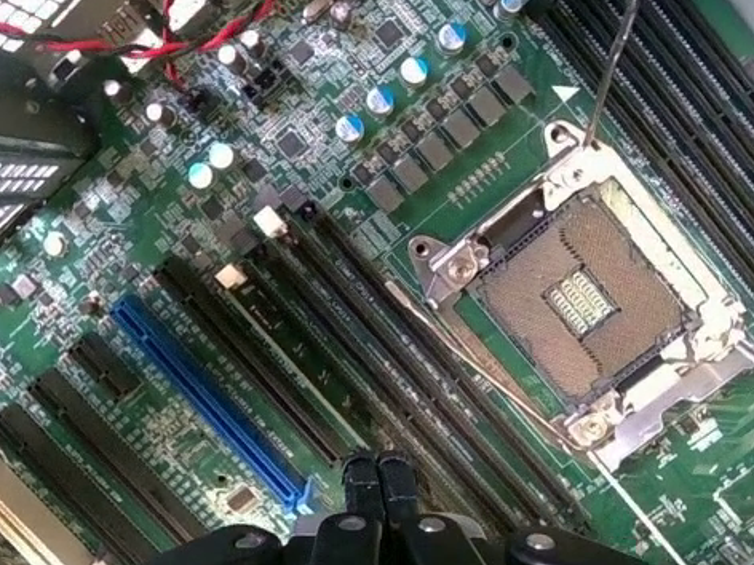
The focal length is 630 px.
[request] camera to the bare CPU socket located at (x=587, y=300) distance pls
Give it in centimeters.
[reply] about 20.6cm
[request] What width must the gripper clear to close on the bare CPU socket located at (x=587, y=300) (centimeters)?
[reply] about 4.8cm
